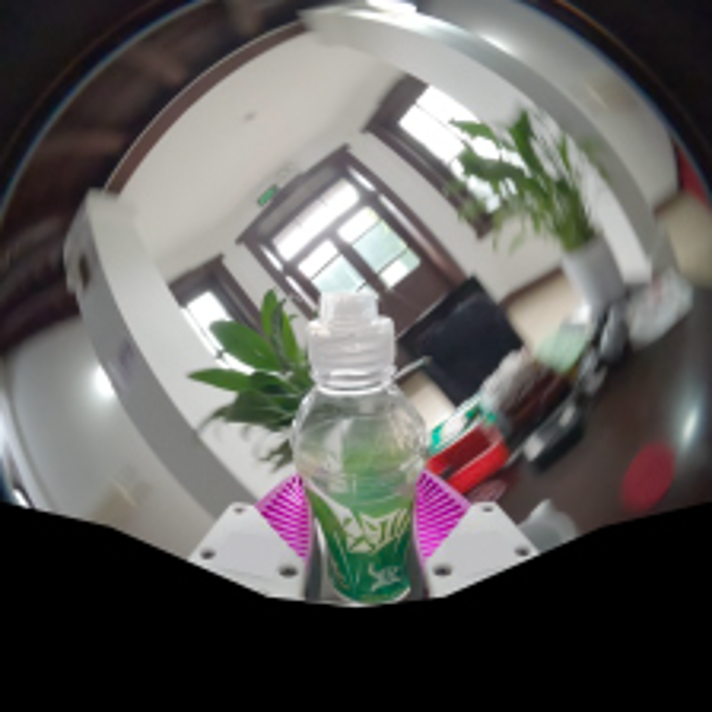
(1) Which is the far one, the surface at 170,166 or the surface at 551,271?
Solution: the surface at 551,271
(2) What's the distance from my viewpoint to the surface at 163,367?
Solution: approx. 1.0 meters
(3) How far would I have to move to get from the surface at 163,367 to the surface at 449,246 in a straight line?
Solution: approx. 3.1 meters
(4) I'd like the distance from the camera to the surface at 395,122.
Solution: approx. 2.6 meters
